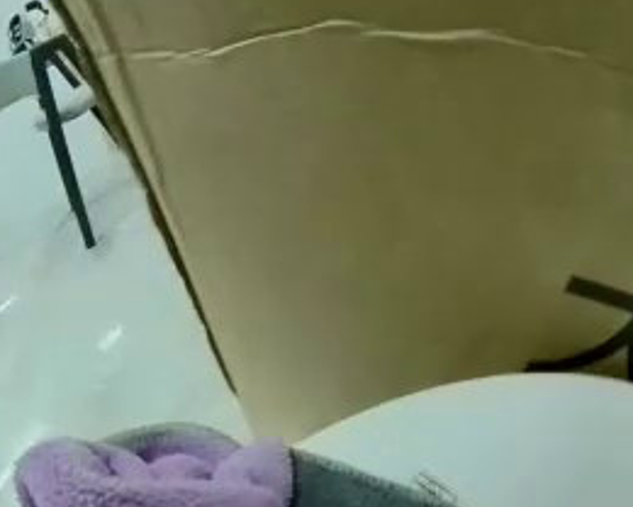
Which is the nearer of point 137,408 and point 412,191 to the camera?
point 412,191

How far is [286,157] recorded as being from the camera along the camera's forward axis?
17.0 centimetres

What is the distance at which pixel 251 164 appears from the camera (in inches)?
7.00

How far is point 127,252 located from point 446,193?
1.126m

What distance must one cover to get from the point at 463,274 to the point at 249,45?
127mm

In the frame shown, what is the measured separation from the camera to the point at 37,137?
136.6cm

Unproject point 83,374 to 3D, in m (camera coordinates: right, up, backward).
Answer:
(-0.531, -0.258, -0.702)

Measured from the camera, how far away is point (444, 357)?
203mm

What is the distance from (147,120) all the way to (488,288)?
0.588 feet

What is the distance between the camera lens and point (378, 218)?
174 mm

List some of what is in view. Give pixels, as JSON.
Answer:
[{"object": "cardboard box", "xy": [454, 69]}]

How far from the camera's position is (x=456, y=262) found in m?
0.172

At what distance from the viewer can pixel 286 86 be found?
15.0cm

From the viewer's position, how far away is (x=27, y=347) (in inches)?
30.69

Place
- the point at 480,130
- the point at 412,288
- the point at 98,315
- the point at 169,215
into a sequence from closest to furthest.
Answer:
the point at 480,130, the point at 412,288, the point at 169,215, the point at 98,315

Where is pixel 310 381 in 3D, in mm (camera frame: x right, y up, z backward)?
(-1, -94, -272)

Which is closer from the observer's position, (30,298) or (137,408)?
(137,408)

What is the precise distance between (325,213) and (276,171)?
2.9 centimetres
